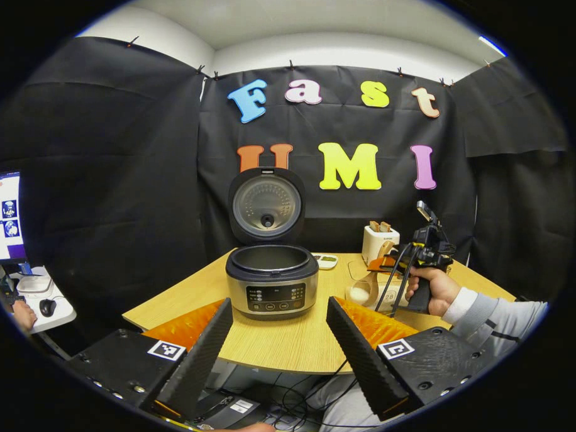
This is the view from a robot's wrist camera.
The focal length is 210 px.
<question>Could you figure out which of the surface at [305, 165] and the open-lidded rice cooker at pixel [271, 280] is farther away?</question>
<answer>Of the surface at [305, 165] and the open-lidded rice cooker at pixel [271, 280], the more remote from the camera is the surface at [305, 165].</answer>
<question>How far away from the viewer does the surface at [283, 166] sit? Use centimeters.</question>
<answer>Relative to the camera, the surface at [283, 166] sits at a depth of 104.4cm.</answer>
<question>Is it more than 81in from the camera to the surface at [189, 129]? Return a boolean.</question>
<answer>False</answer>
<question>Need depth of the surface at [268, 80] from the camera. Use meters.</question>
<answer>The surface at [268, 80] has a depth from the camera of 0.997m.</answer>
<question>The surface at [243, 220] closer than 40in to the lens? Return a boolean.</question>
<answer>True</answer>
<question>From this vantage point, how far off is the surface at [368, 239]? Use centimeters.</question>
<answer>Looking through the camera, the surface at [368, 239] is about 77.5cm away.</answer>
